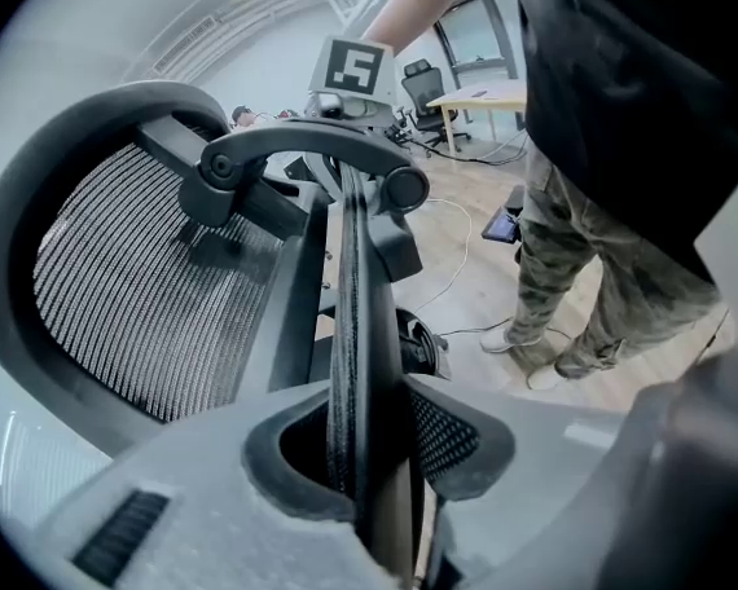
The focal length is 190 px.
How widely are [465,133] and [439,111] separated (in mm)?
451

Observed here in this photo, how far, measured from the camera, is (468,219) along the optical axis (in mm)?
1326

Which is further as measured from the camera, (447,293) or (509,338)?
(447,293)

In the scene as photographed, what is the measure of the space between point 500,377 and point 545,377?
21.4cm

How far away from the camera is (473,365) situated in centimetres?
87.3

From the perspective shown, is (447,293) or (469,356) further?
(447,293)

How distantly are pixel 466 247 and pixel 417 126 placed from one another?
1892 millimetres

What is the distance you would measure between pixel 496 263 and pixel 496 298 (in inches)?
9.67

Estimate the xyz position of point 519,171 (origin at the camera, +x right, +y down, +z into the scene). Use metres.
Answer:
(1.374, -1.115, 1.307)

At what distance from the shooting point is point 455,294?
1.106 metres

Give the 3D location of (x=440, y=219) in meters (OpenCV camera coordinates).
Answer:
(0.582, -0.613, 1.457)

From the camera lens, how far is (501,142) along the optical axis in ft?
5.150

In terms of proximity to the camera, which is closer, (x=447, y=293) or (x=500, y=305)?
(x=500, y=305)

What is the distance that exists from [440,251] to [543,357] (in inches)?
35.53

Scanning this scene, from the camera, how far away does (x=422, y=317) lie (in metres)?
1.134

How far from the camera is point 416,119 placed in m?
1.965

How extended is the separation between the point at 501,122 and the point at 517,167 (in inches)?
38.61

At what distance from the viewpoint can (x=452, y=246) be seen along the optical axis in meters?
1.277

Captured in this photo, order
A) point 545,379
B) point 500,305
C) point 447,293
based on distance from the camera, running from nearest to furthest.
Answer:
1. point 545,379
2. point 500,305
3. point 447,293

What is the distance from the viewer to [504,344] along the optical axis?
0.812 meters

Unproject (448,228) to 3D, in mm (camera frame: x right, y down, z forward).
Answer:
(607, -507, 1372)

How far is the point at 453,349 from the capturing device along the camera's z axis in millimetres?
956

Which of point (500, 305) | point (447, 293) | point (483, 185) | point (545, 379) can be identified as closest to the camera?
point (545, 379)
